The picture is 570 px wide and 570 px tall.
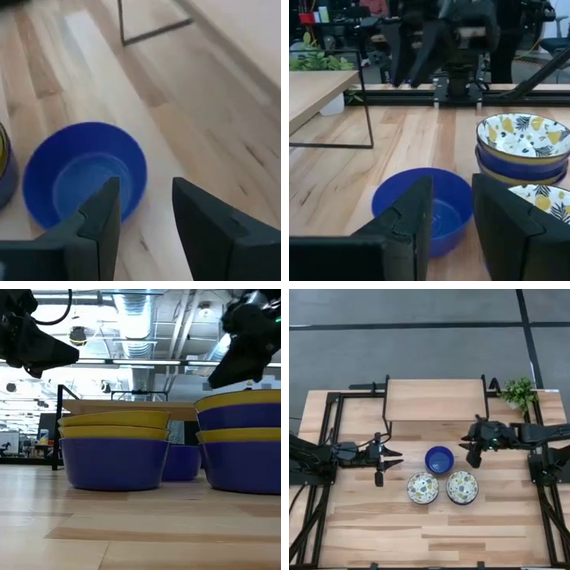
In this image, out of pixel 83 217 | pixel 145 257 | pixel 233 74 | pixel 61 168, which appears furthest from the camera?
pixel 233 74

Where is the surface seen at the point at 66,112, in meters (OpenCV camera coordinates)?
(-0.101, -0.039, 0.340)

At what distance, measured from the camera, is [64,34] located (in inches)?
17.05

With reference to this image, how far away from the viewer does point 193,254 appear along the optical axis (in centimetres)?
8.3

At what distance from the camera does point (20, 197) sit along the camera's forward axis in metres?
0.276

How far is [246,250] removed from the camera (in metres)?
0.055

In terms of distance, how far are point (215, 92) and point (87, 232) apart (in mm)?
322

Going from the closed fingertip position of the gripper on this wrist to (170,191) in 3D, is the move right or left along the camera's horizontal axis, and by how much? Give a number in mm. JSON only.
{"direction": "right", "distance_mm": 29}

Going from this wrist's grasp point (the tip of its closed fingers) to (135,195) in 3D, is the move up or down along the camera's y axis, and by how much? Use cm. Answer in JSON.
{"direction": "down", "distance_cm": 3.7}

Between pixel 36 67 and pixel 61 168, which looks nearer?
pixel 61 168

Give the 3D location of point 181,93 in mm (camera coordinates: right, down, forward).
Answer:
(55, -63, 349)

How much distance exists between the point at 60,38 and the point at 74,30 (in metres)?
0.030

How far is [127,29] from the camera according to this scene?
0.432 meters

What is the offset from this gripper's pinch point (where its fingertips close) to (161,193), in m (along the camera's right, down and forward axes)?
(0.020, 0.038, 0.165)

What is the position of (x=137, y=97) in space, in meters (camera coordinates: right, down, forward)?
(-0.004, -0.059, 0.350)

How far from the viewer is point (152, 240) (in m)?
0.249

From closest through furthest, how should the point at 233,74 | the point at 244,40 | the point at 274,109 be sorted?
the point at 244,40 → the point at 274,109 → the point at 233,74

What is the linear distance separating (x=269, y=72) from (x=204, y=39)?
0.277 metres

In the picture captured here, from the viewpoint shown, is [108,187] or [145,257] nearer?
[108,187]

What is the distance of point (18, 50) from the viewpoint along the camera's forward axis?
0.414m

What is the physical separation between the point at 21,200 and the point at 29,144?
73 millimetres

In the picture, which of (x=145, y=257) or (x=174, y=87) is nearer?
(x=145, y=257)

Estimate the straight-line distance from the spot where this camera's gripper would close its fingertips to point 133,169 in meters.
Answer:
0.166

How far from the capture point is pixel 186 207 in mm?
88

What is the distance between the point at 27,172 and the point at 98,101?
0.147 m

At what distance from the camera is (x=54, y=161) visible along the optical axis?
10.74 inches

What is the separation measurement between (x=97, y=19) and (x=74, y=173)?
0.999ft
